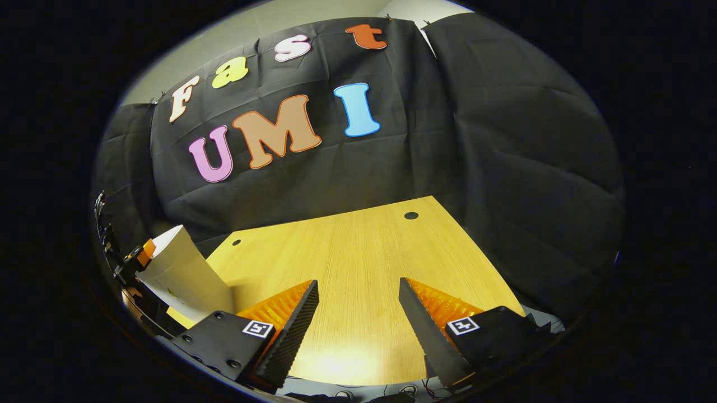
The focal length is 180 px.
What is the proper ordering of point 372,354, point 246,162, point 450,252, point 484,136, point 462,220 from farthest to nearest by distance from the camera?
point 462,220
point 246,162
point 484,136
point 450,252
point 372,354

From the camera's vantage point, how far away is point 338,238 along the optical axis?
653 mm

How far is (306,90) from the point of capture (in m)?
0.630

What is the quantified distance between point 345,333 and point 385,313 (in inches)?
3.77

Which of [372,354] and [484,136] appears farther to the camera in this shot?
[484,136]

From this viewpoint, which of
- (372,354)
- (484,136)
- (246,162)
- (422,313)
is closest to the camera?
(422,313)

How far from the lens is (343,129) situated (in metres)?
0.736

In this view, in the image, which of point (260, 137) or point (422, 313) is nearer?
point (422, 313)

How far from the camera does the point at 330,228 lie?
2.436ft

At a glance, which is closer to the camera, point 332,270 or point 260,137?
point 332,270

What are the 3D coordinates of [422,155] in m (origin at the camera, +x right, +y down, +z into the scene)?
(0.345, -0.351, 0.810)

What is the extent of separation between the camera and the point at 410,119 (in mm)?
722

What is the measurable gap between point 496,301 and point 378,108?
2.957 feet

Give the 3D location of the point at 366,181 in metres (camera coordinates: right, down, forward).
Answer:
(0.071, -0.201, 0.853)

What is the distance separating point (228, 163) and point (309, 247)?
65.2 centimetres

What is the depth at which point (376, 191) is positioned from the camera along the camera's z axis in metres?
0.877

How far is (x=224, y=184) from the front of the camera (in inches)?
30.97

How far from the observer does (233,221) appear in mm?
882

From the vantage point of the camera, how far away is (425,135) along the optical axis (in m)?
0.759

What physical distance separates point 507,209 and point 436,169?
432 mm

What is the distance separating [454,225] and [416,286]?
0.527 meters

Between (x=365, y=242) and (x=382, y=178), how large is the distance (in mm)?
409

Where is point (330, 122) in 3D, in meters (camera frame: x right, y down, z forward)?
(-0.095, -0.487, 0.717)
